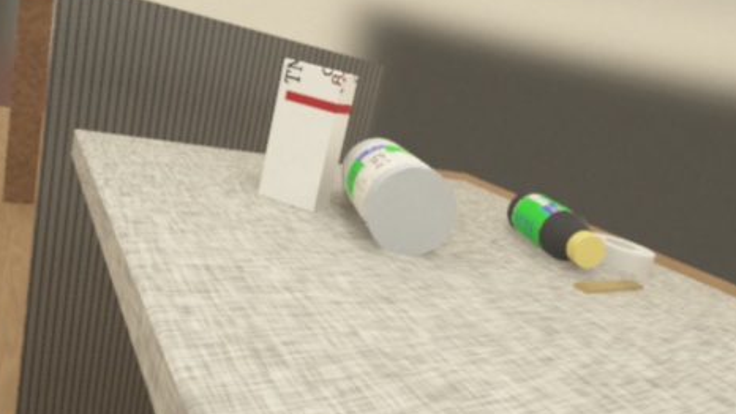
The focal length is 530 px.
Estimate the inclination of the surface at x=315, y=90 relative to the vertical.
0 degrees
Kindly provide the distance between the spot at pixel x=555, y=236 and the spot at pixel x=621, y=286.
7.0 cm
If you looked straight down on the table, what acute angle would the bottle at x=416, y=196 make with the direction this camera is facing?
15 degrees
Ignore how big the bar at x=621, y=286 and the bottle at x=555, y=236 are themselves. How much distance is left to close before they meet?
1.6 cm
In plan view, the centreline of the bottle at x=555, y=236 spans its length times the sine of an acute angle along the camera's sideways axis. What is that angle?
12 degrees
